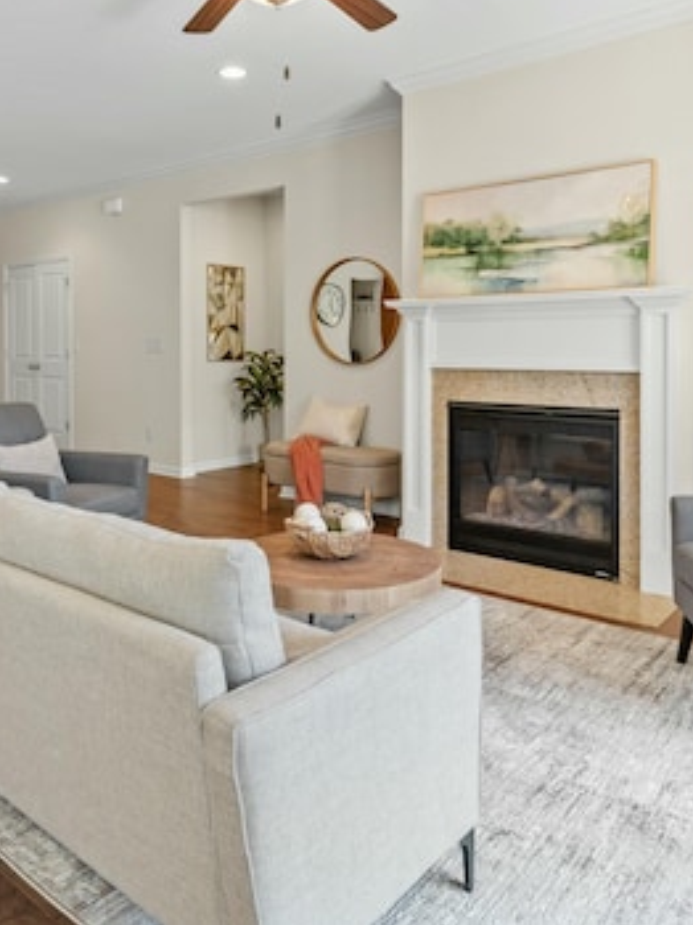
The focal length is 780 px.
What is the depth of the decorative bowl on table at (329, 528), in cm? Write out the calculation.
Opposite edges: (285, 526), (373, 528)
True size ≈ 29.7 cm
Size in pixels = √((373 − 285)² + (528 − 526)²) = 88 px
Distance = focal length × true size ÷ size in pixels = 780 × 29.7 ÷ 88 = 263.2 cm
